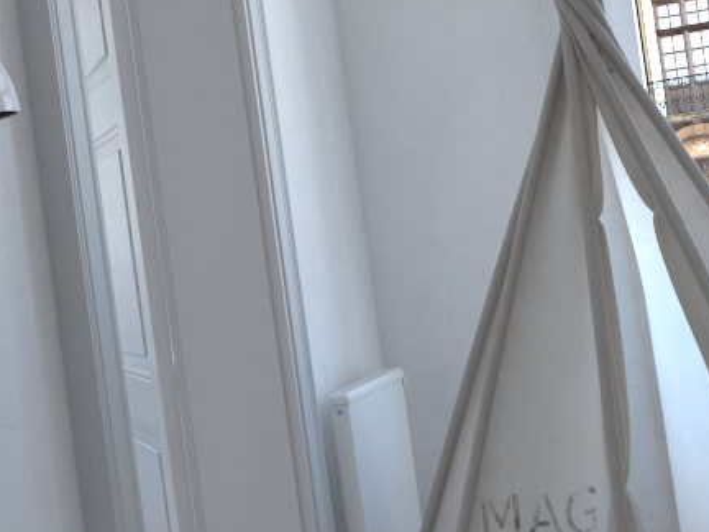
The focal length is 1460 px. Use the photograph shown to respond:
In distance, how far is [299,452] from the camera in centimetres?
286

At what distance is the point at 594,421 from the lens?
2.62 metres

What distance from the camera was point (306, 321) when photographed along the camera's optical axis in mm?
2951

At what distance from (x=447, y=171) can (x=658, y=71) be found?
21.8 inches

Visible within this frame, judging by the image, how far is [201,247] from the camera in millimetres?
2888

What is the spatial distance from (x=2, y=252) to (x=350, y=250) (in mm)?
1638

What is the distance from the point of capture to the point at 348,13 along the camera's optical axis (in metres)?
3.62

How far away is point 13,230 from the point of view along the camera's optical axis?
6.42 feet

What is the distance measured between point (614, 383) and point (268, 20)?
1.11 metres

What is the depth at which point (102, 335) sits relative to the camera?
208cm

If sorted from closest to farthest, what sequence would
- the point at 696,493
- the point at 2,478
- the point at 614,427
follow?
the point at 2,478, the point at 614,427, the point at 696,493

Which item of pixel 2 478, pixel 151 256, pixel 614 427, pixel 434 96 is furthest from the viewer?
pixel 434 96

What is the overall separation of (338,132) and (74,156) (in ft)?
5.00

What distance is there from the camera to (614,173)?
2.89m

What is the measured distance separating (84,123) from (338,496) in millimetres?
1338

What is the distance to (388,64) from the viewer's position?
3.60 meters

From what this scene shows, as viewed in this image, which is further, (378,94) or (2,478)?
(378,94)

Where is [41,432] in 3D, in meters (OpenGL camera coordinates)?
(-0.43, -0.23, -1.97)

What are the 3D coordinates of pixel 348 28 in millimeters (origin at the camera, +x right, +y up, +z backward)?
(-15, 591, -3626)

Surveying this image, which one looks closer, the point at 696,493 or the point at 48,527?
the point at 48,527

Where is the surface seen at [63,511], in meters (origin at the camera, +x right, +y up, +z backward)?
(-0.40, -0.34, -2.00)

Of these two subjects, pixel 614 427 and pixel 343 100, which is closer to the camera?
pixel 614 427

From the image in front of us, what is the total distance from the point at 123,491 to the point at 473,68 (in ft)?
5.84
